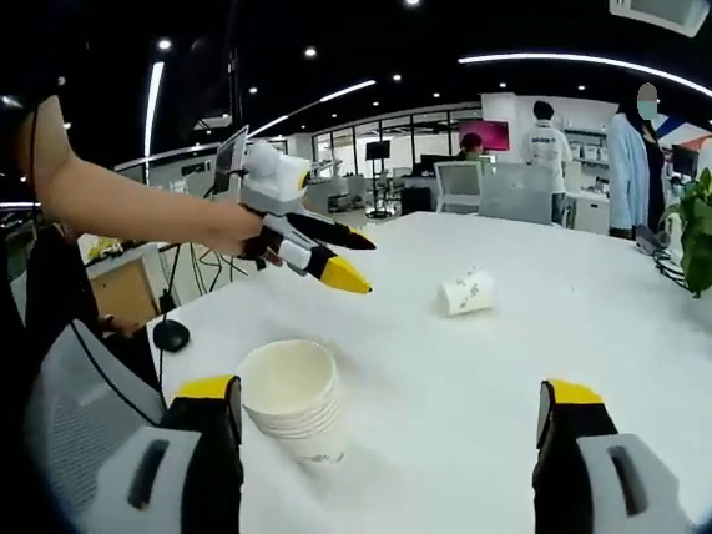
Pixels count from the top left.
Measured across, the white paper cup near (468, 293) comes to fifty-seven millimetres.
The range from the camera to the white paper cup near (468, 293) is three hundred eighty-seven millimetres.
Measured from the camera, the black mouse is three hundred twenty-six millimetres away.
